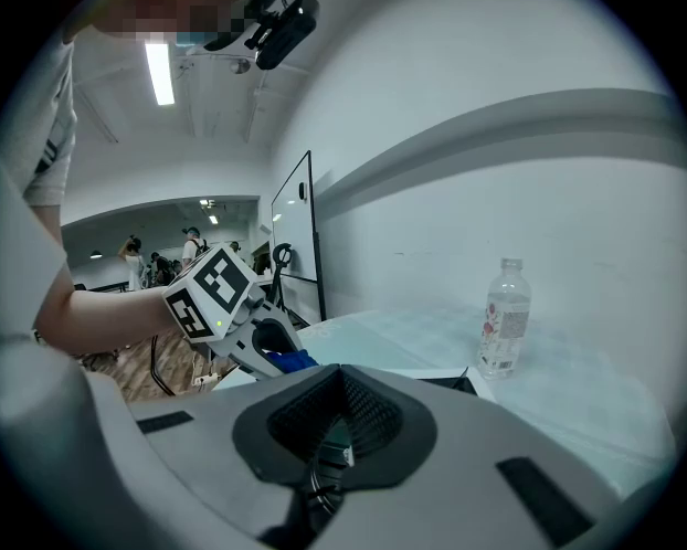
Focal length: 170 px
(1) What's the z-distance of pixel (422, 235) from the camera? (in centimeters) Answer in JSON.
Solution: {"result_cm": 77.0}
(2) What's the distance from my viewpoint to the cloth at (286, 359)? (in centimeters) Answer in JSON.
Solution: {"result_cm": 20.7}
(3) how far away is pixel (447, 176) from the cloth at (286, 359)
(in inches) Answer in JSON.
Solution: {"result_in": 34.4}
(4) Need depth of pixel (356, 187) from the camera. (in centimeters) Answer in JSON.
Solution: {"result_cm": 109.4}
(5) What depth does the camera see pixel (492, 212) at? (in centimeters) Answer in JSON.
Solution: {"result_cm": 49.5}
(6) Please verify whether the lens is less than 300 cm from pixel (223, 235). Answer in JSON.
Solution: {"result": false}
